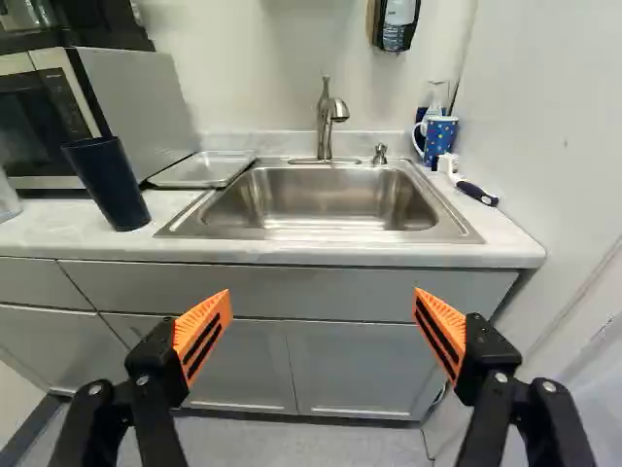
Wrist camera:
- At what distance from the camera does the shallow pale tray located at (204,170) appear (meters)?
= 0.727
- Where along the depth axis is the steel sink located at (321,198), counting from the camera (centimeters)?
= 78.4
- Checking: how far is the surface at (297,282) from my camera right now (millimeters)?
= 429
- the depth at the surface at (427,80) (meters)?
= 0.713
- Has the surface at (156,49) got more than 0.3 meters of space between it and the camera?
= Yes.
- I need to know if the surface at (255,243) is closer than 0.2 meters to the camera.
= No.
